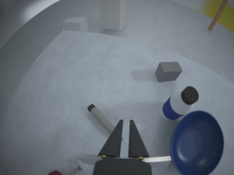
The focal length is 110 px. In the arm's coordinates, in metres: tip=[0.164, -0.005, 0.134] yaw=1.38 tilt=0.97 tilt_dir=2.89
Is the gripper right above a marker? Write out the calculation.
Marker: at (102, 119)
Where the gripper would land if it went straight down: (125, 127)
Offset right in the image ≈ -0.049 m
Offset up in the image ≈ 0.011 m
Image right, in the arm's axes = (cos(yaw), sin(yaw)) = (cos(1.38), sin(1.38)) = (0.190, 0.982)
Image up, in the arm's axes = (-sin(yaw), cos(yaw)) = (-0.982, 0.190)
Move = offset right * image right + offset up * image up = -0.049 * (0.190, 0.982) + 0.011 * (-0.982, 0.190) = (-0.020, -0.046) m
New position = tip + move = (0.164, -0.005) + (-0.020, -0.046) = (0.144, -0.051) m
Length of the move = sqrt((-0.020)^2 + (-0.046)^2) = 0.050 m
Lined up (within 0.02 m)? 0.050 >= 0.02, so no
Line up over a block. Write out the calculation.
Block: at (168, 71)
Where the gripper would land if it went straight down: (125, 127)
Offset right in the image ≈ 0.095 m
Offset up in the image ≈ 0.123 m
Image right, in the arm's axes = (cos(yaw), sin(yaw)) = (cos(1.38), sin(1.38)) = (0.190, 0.982)
Image up, in the arm's axes = (-sin(yaw), cos(yaw)) = (-0.982, 0.190)
Move = offset right * image right + offset up * image up = 0.095 * (0.190, 0.982) + 0.123 * (-0.982, 0.190) = (-0.103, 0.117) m
New position = tip + move = (0.164, -0.005) + (-0.103, 0.117) = (0.061, 0.112) m
Length of the move = sqrt((-0.103)^2 + 0.117^2) = 0.156 m
Lined up to begin with (within 0.02 m)? 0.156 >= 0.02, so no
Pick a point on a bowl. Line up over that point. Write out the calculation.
Bowl: at (197, 145)
Where the gripper would land if it went straight down: (125, 127)
Offset right in the image ≈ 0.175 m
Offset up in the image ≈ -0.053 m
Image right, in the arm's axes = (cos(yaw), sin(yaw)) = (cos(1.38), sin(1.38)) = (0.190, 0.982)
Image up, in the arm's axes = (-sin(yaw), cos(yaw)) = (-0.982, 0.190)
Move = offset right * image right + offset up * image up = 0.175 * (0.190, 0.982) + (-0.053) * (-0.982, 0.190) = (0.085, 0.162) m
New position = tip + move = (0.164, -0.005) + (0.085, 0.162) = (0.249, 0.157) m
Length of the move = sqrt(0.085^2 + 0.162^2) = 0.183 m
Lined up to begin with (within 0.02 m)? 0.183 >= 0.02, so no
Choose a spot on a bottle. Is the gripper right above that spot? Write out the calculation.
Bottle: at (179, 103)
Where the gripper would land if it went straight down: (125, 127)
Offset right in the image ≈ 0.090 m
Offset up in the image ≈ 0.030 m
Image right, in the arm's axes = (cos(yaw), sin(yaw)) = (cos(1.38), sin(1.38)) = (0.190, 0.982)
Image up, in the arm's axes = (-sin(yaw), cos(yaw)) = (-0.982, 0.190)
Move = offset right * image right + offset up * image up = 0.090 * (0.190, 0.982) + 0.030 * (-0.982, 0.190) = (-0.012, 0.094) m
New position = tip + move = (0.164, -0.005) + (-0.012, 0.094) = (0.152, 0.089) m
Length of the move = sqrt((-0.012)^2 + 0.094^2) = 0.095 m
Lined up (within 0.02 m)? 0.095 >= 0.02, so no
